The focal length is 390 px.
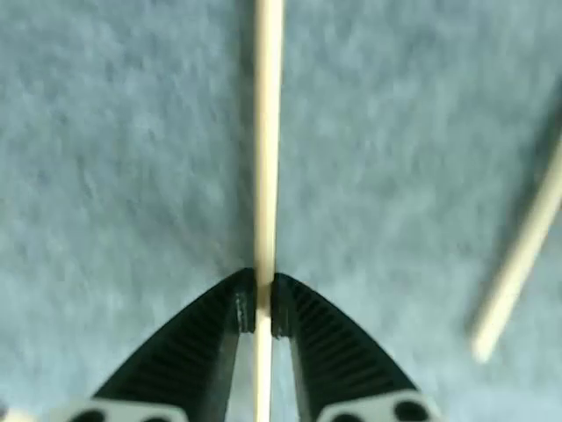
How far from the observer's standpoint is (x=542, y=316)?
0.140 metres

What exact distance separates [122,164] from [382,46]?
0.225 ft

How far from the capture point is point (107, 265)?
0.112 meters

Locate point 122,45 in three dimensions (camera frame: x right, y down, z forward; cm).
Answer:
(-3.6, -3.6, 8.6)

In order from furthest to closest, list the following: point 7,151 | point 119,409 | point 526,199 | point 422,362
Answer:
point 422,362 > point 526,199 > point 7,151 > point 119,409

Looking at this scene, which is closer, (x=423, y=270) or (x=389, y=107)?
(x=389, y=107)

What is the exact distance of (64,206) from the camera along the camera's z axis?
102 millimetres

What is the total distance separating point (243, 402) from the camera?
145mm

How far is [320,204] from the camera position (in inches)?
4.33

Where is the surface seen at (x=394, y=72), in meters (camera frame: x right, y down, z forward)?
(0.025, -0.033, 0.095)

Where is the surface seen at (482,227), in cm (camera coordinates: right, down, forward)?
(5.8, 0.5, 12.0)

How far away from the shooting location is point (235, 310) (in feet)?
0.356

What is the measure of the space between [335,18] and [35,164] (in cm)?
7.9

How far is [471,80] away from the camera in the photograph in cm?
9.8

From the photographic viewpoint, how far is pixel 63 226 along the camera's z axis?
0.105m

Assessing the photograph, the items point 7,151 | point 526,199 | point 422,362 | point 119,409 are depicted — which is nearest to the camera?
point 119,409

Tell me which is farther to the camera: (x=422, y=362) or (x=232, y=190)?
(x=422, y=362)

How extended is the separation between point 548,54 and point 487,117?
2.0 cm

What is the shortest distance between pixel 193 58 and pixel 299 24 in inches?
0.97

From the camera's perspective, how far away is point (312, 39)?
8.9cm

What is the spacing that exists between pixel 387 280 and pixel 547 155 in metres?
0.057

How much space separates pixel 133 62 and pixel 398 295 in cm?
10.1

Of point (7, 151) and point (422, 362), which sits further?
point (422, 362)
